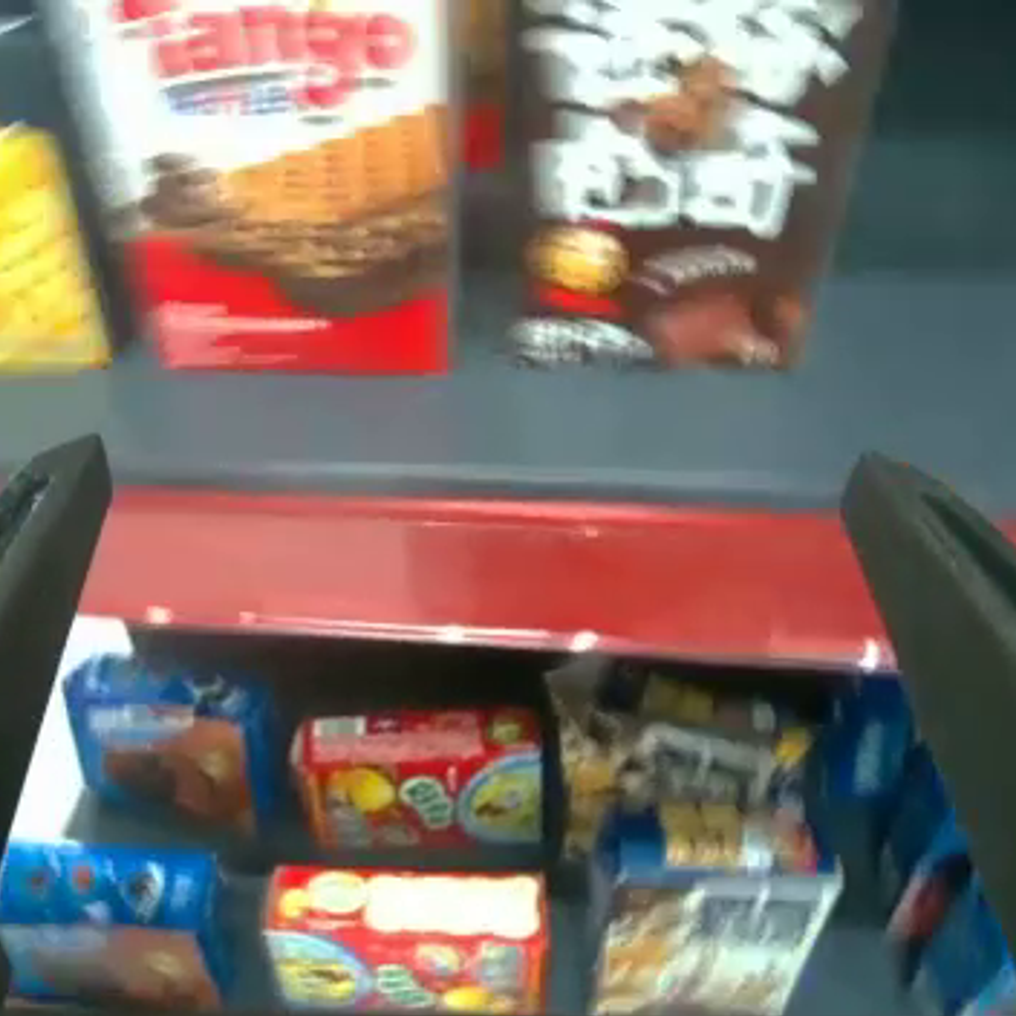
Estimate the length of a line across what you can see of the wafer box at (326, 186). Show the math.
Physical size: about 10.3 cm
Edge pixels: (102, 186), (451, 186)
Size in the image = 451 - 102 = 349 px
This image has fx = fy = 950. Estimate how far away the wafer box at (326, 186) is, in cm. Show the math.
Distance from the camera = focal length * physical size / size in the image = 950 * 10.3 / 349 = 28.0 cm
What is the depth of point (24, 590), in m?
0.099
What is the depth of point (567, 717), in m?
0.543
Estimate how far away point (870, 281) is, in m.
0.347
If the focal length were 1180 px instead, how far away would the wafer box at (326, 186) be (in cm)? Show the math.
Distance from the camera = focal length * physical size / size in the image = 1180 * 10.3 / 349 = 34.8 cm
